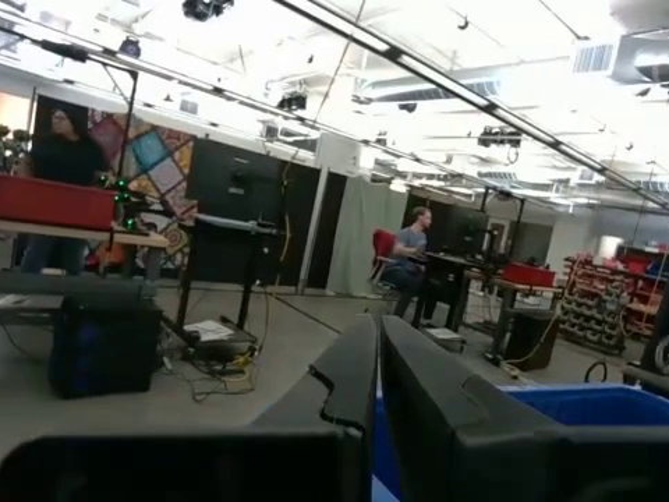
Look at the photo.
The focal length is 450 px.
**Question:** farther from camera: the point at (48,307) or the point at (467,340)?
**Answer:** the point at (467,340)

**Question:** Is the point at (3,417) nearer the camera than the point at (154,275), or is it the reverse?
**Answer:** the point at (3,417)

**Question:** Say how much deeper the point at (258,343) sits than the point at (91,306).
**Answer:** ~1.25 m

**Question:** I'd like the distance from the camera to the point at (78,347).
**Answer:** ~2.38 m

